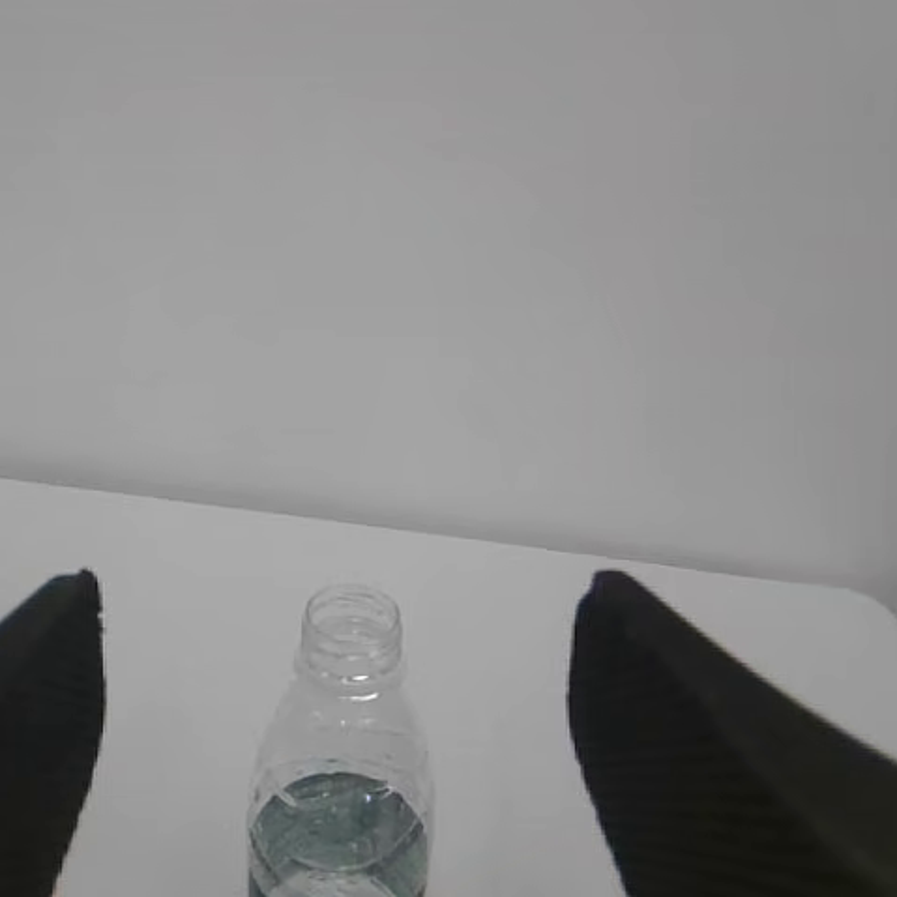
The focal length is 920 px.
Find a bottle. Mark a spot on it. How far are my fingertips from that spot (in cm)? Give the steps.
Where the fingertips would meet: pixel (332, 607), depth ≈ 12.1 cm
Bottle: pixel (339, 821), depth ≈ 27.2 cm
Forward = object depth - fingertip depth = 27.2 - 12.1 = 15.1 cm
Right of the fingertips ≈ 0.1 cm
Down from the fingertips ≈ 9.4 cm
Total distance = √(forward² + right² + down²) = √(15.1² + 0.1² + 9.4²) = 17.8 cm
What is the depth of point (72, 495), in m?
0.656
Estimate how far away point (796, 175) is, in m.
0.499
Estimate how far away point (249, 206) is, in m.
0.564
